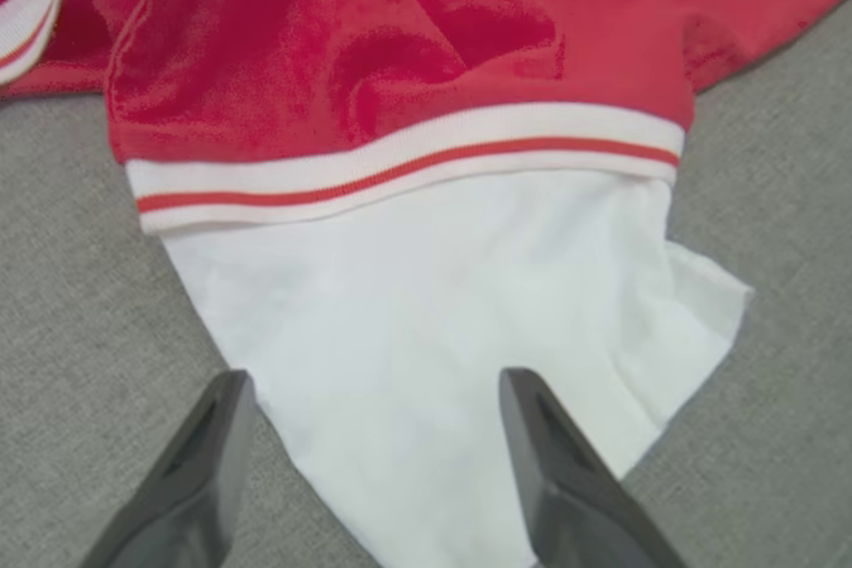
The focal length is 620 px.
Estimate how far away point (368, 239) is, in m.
0.167
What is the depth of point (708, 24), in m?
0.186
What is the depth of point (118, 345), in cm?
16.3
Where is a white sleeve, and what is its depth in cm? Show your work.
Location: (392, 290)
Edges: (290, 457), (639, 178)
Size in the image = sqrt((639 - 290)^2 + (457 - 178)^2) = 447 px
Physical size ≈ 11.9 cm
Depth = focal length * physical size / size in the image = 620 * 11.9 / 447 = 16.5 cm
